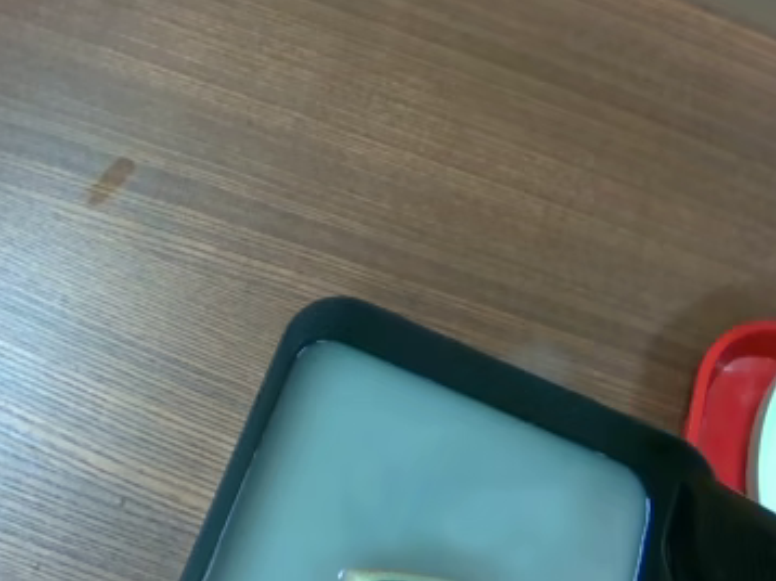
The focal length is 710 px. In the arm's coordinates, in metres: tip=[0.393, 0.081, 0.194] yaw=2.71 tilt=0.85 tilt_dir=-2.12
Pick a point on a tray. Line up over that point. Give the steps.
Tray: pixel (490, 460)
Where the gripper would land: (247, 538)
Gap right in the picture ≈ 0.105 m
Gap up in the picture ≈ 0.033 m
Picture right, in the arm's axes = (cos(yaw), sin(yaw)) = (cos(2.71), sin(2.71)) = (-0.908, 0.418)
Picture up, in the arm's axes = (-sin(yaw), cos(yaw)) = (-0.418, -0.908)
Move = gap right * picture right + gap up * picture up = 0.105 * (-0.908, 0.418) + 0.033 * (-0.418, -0.908) = (-0.109, 0.014) m
Target = tip + move = (0.393, 0.081) + (-0.109, 0.014) = (0.284, 0.095) m
Length of the move = sqrt((-0.109)^2 + 0.014^2) = 0.110 m
Already lined up (within 0.02 m)? 0.110 >= 0.02, so no
